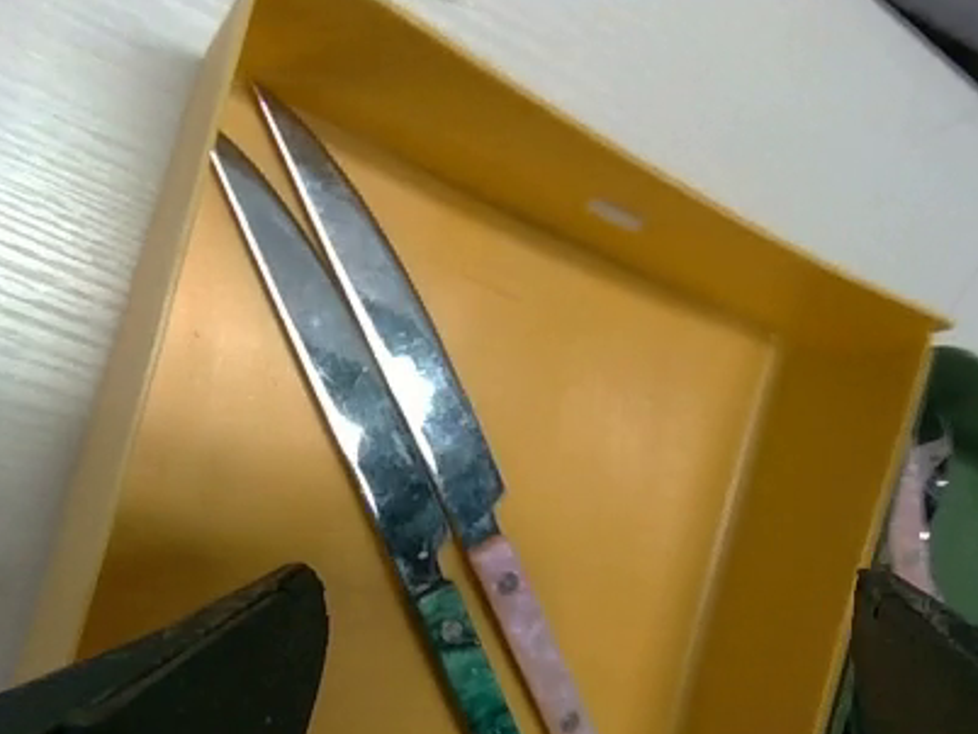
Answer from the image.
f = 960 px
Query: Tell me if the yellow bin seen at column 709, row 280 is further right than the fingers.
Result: yes
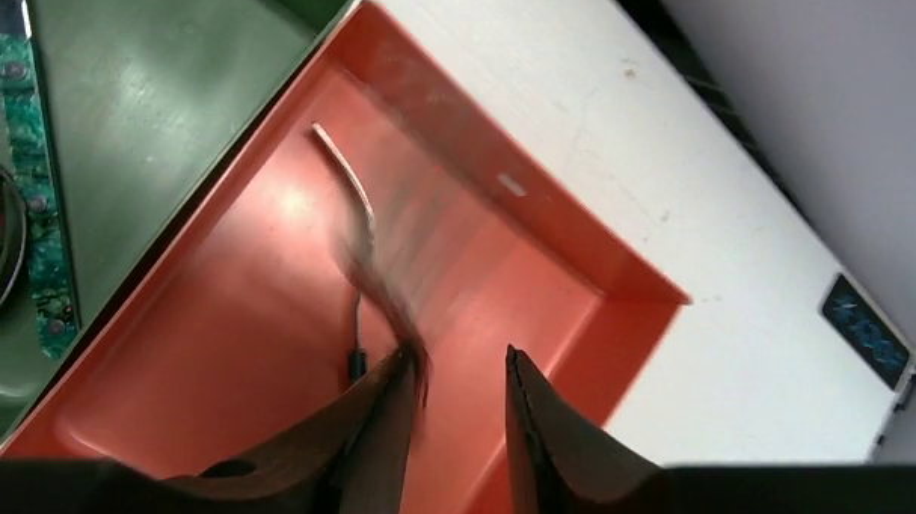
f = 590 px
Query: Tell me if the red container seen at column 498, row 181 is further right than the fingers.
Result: yes
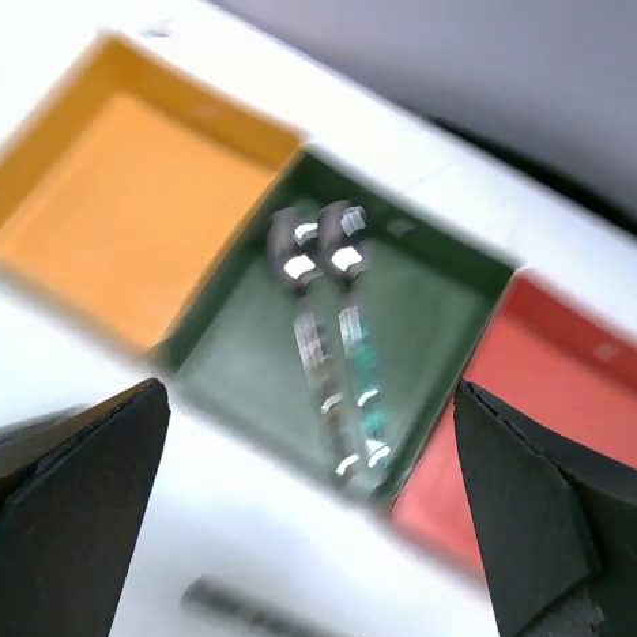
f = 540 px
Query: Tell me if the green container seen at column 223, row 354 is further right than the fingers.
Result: no
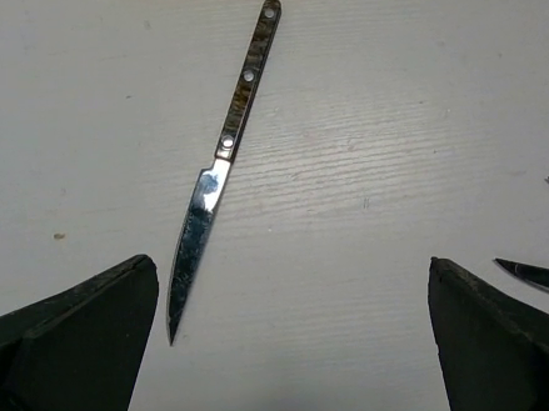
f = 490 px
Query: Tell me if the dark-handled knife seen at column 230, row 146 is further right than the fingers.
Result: no
